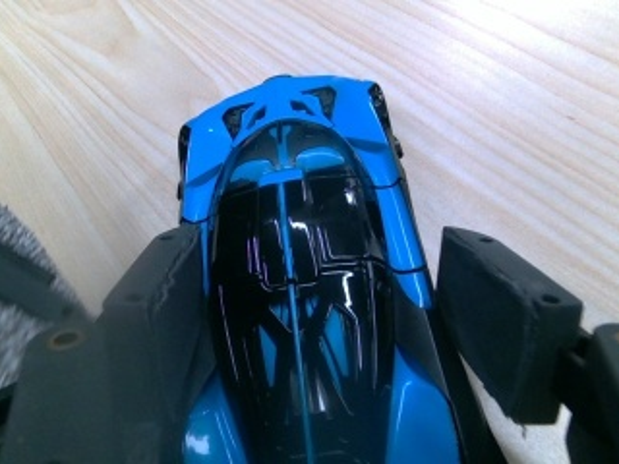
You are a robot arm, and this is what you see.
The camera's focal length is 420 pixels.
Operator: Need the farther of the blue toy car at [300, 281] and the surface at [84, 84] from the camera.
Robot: The surface at [84, 84].
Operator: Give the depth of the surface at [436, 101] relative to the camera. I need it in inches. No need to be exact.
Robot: 6 in.
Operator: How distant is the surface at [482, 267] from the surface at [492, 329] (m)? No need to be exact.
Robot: 0.01 m.
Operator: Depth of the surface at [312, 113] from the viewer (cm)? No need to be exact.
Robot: 13 cm.
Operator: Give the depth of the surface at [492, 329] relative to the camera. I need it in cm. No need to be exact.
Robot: 7 cm.
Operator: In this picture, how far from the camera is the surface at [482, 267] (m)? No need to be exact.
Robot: 0.08 m.
